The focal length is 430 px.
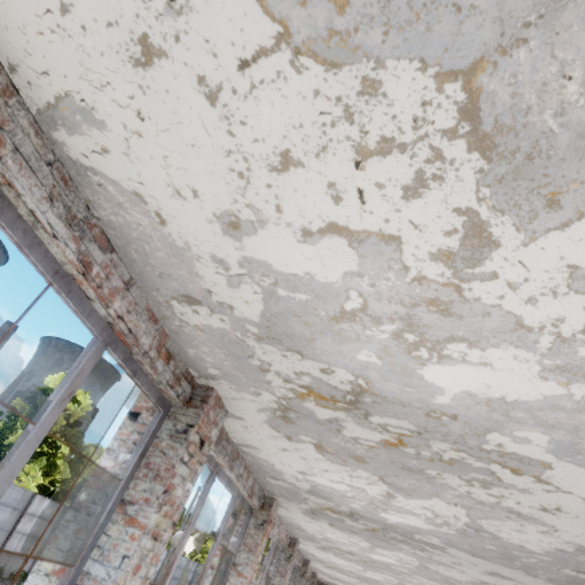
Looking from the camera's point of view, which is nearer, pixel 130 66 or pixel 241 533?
pixel 130 66

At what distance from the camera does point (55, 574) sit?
341 cm

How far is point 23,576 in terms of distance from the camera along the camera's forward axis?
72.8 feet

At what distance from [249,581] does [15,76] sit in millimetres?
7852

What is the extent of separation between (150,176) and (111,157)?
202 millimetres

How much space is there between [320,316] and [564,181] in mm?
1558

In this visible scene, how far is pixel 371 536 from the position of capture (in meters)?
7.78

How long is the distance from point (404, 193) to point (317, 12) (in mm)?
717

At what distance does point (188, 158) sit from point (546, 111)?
1501 millimetres

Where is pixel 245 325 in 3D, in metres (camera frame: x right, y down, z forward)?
(-0.32, 0.26, 3.14)

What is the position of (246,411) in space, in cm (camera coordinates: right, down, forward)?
(-47, 129, 457)

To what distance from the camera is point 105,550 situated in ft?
11.4

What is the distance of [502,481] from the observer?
375 cm

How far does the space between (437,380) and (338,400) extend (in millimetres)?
1036

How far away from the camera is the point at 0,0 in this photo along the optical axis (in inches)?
72.7

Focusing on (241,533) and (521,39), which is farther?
(241,533)

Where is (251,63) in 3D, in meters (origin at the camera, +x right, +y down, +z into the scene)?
(-0.14, -0.82, 1.64)

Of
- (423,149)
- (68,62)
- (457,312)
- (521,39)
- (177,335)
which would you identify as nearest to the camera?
(521,39)

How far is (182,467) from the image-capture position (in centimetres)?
399

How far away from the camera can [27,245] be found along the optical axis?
2.49 meters

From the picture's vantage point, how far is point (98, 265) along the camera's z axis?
2.83 metres

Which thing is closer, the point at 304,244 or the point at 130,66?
the point at 130,66

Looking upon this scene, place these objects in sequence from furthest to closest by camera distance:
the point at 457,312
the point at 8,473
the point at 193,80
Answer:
1. the point at 8,473
2. the point at 457,312
3. the point at 193,80
